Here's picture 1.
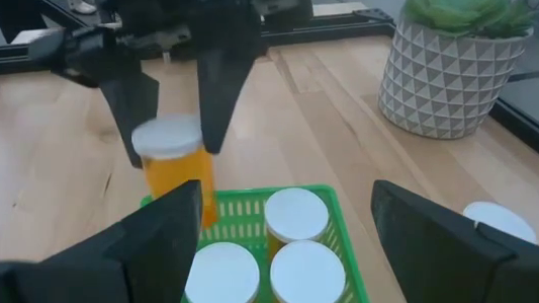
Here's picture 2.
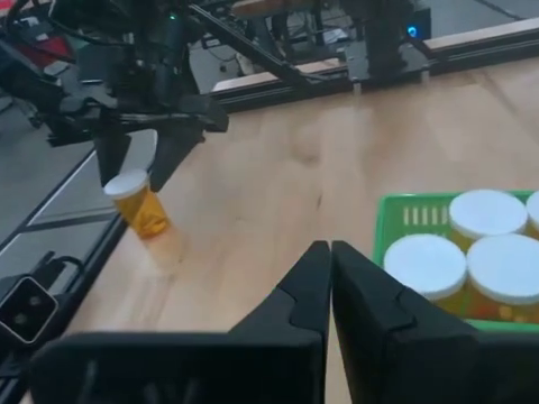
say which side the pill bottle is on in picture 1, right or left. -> left
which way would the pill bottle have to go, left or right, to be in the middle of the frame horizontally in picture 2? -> left
